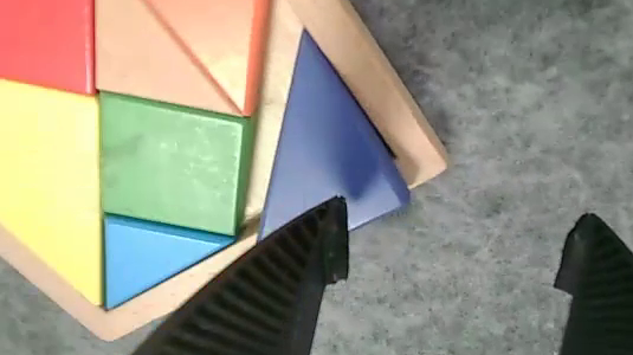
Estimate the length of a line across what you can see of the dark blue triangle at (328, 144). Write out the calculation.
Actual size ≈ 3.0 cm
Opposite edges: (279, 134), (395, 160)
Size in pixels = √((395 - 279)² + (160 - 134)²) = 119 px
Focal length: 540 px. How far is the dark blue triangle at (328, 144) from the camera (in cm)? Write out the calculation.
Depth = focal length × actual size / size in pixels = 540 × 3.0 / 119 = 13.6 cm
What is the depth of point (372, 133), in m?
0.135
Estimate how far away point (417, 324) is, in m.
0.177
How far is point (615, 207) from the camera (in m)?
0.152
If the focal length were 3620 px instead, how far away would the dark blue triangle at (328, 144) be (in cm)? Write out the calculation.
Depth = focal length × actual size / size in pixels = 3620 × 3.0 / 119 = 91.3 cm
